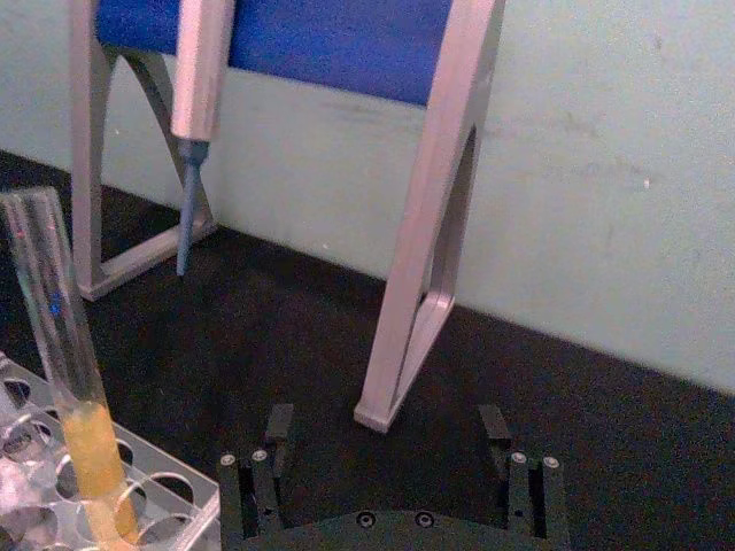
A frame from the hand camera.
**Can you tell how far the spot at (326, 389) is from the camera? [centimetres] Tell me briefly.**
The spot at (326, 389) appears at a camera distance of 34.0 centimetres.

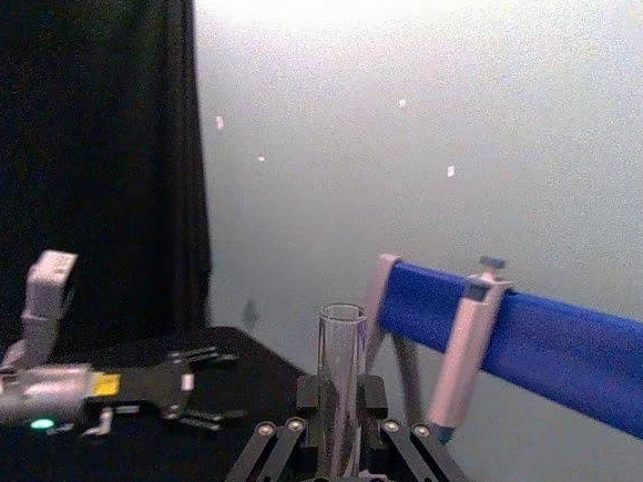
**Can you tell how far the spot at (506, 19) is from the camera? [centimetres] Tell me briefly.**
The spot at (506, 19) appears at a camera distance of 43.9 centimetres.

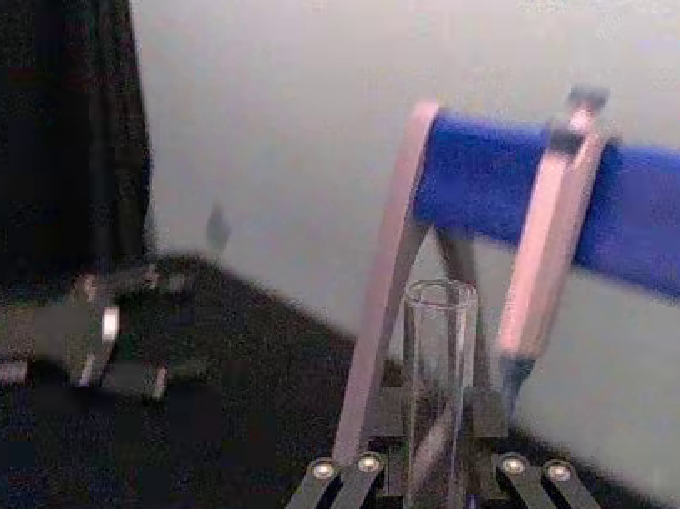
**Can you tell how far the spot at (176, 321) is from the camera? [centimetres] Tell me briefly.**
The spot at (176, 321) appears at a camera distance of 75.9 centimetres.

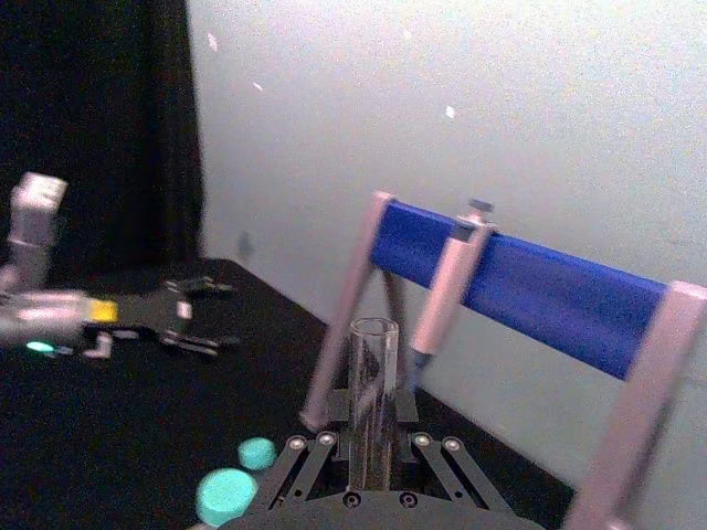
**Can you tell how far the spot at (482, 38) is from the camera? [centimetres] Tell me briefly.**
The spot at (482, 38) appears at a camera distance of 45.4 centimetres.

